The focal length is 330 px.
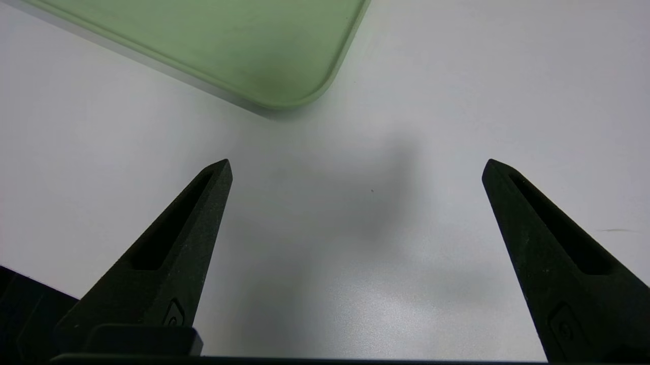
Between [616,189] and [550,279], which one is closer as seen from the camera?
[550,279]

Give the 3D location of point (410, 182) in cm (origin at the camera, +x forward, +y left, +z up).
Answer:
(20.1, -5.0, 0.2)

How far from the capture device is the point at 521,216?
9.0 centimetres

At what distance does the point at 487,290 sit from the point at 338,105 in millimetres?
143

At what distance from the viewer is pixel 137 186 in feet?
0.63

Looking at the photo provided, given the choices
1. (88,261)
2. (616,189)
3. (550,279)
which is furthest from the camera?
(616,189)

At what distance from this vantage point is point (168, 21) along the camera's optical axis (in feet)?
0.67

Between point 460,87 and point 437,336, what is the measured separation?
15.4 centimetres

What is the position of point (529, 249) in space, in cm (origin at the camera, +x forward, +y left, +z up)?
(8.6, -5.3, -1.7)

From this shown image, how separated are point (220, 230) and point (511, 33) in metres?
0.23

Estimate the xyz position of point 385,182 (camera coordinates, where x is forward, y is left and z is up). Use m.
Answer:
(0.200, -0.035, 0.001)

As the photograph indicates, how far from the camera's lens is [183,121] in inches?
7.82

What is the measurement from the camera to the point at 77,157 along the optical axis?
7.59 inches

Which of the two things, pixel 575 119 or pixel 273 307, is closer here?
pixel 273 307

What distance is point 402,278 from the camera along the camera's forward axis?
19.4 centimetres

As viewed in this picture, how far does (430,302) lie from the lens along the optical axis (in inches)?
7.59

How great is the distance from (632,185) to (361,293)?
0.19 m

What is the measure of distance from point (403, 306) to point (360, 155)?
0.09 m

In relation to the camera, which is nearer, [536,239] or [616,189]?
[536,239]

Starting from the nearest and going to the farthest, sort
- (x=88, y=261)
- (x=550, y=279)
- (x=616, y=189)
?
(x=550, y=279), (x=88, y=261), (x=616, y=189)

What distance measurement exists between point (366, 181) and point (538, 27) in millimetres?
158

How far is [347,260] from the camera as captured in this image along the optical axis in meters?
0.19

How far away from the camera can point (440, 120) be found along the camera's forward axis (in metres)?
0.21
